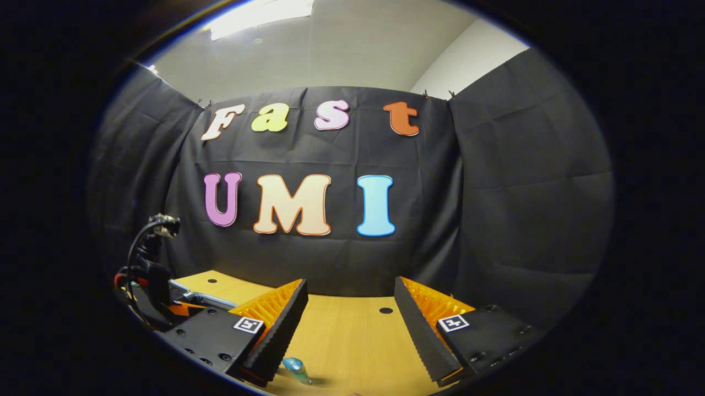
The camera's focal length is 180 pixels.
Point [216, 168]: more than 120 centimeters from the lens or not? No.
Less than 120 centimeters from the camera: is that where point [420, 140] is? Yes.
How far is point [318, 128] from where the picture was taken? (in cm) 87.8 centimeters.
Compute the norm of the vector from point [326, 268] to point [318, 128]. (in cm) 82.4 centimeters.
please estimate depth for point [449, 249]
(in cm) 81.9 centimeters.
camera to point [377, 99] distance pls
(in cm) 92.3 centimeters.
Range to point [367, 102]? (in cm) 91.7 centimeters.
